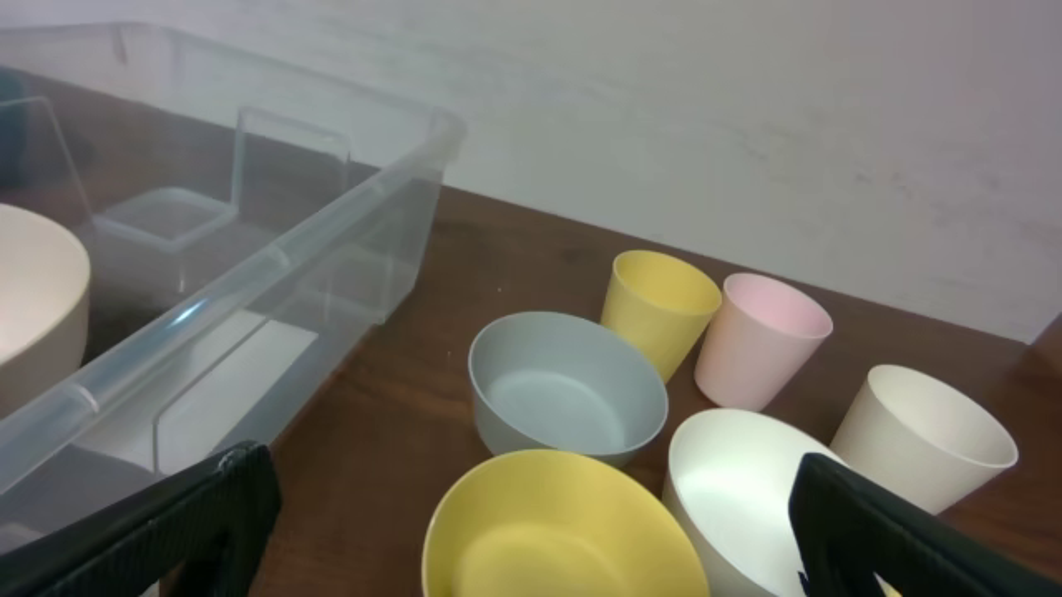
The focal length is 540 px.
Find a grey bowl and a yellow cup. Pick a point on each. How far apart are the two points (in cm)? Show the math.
Grey bowl: pixel (569, 387), depth ≈ 36.8 cm
Yellow cup: pixel (672, 314), depth ≈ 33.4 cm
Difference across the image ≈ 7.9 cm
Depth difference = 36.8 - 33.4 = 3.4 cm
Distance = sqrt(difference across the image^2 + depth difference^2) = sqrt(7.9^2 + 3.4^2) = 8.6 cm
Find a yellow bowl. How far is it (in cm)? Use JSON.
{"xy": [548, 529], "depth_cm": 27.0}
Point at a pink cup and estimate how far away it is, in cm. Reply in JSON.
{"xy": [769, 329], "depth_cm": 34.1}
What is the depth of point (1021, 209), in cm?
54.8
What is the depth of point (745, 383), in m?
0.376
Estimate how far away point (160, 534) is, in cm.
6.7
